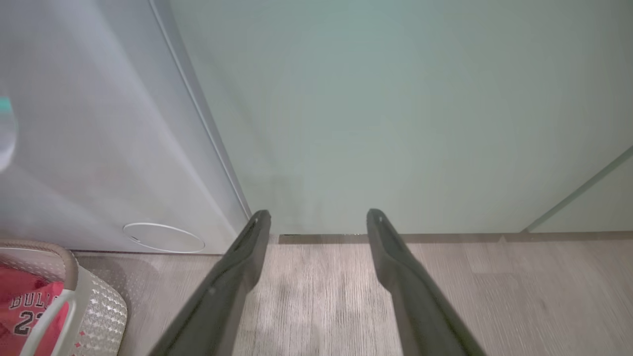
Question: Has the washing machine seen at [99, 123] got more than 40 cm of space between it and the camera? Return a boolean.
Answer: false

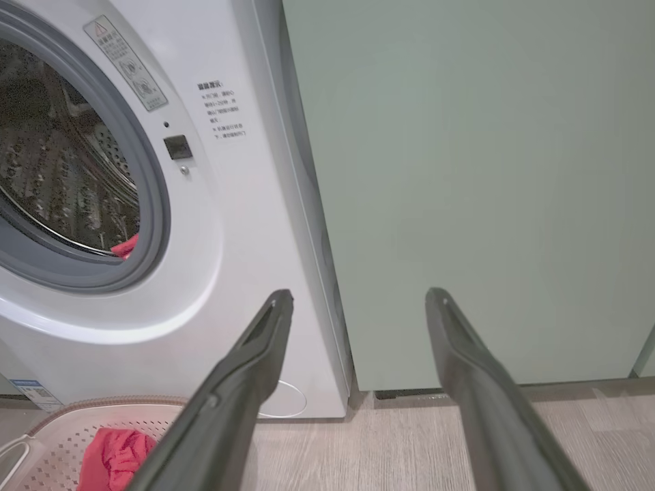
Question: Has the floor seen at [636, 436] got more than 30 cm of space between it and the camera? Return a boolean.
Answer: true

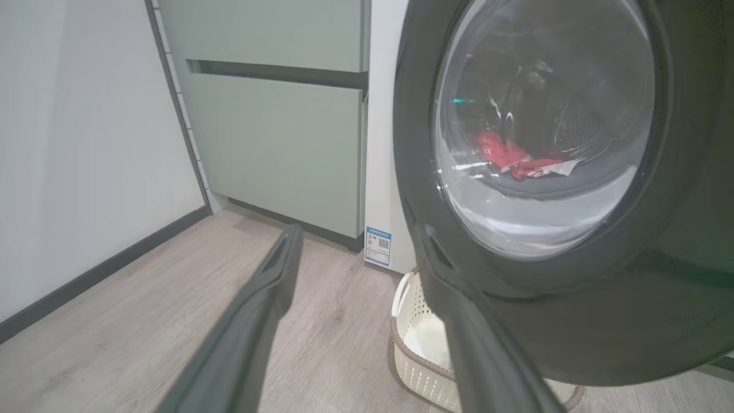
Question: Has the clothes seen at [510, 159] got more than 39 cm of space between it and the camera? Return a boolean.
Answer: true

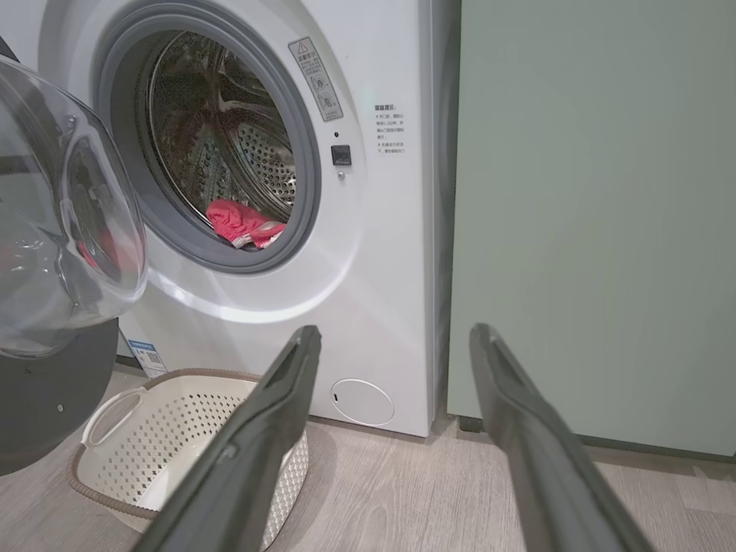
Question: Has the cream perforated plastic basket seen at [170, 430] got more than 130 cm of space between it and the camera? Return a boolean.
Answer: false

